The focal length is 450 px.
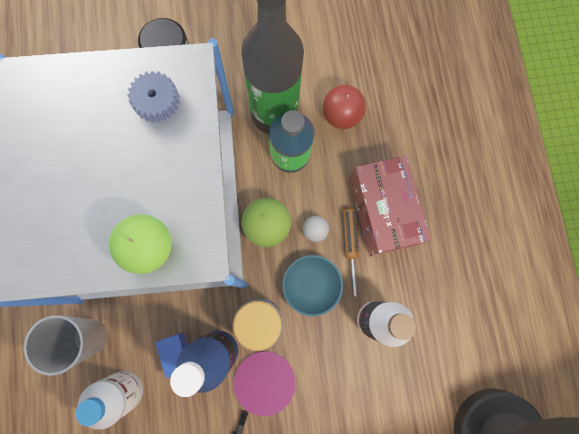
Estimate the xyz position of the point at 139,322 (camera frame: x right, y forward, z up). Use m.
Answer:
(-0.222, 0.666, -0.156)

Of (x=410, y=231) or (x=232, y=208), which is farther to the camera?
(x=232, y=208)

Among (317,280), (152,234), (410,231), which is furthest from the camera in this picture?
(317,280)

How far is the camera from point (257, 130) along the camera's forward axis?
72.2 cm

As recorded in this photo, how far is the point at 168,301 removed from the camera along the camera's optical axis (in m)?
0.672

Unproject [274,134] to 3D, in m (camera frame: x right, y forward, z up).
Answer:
(-0.020, 0.612, 0.113)

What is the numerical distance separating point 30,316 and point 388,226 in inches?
21.29

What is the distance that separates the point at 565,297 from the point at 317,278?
15.07 inches

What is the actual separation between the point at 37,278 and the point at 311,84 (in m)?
0.492

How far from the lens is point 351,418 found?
65.0 centimetres

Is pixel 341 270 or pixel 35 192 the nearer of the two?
pixel 35 192

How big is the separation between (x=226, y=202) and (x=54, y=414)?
390mm

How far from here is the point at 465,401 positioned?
0.649 meters

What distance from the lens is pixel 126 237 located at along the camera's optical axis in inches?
16.81

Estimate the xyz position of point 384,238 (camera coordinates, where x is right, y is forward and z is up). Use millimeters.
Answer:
(133, 629, -30)

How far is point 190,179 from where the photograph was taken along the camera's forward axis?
1.623ft

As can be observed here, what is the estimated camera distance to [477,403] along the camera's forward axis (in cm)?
62.6

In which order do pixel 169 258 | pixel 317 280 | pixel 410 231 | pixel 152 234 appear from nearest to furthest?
pixel 152 234 → pixel 169 258 → pixel 410 231 → pixel 317 280

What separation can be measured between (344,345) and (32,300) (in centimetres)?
41.9

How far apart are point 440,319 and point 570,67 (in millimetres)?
1347

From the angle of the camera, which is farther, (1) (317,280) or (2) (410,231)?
(1) (317,280)

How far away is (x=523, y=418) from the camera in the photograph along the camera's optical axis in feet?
2.040

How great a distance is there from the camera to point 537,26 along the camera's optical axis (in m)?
1.590
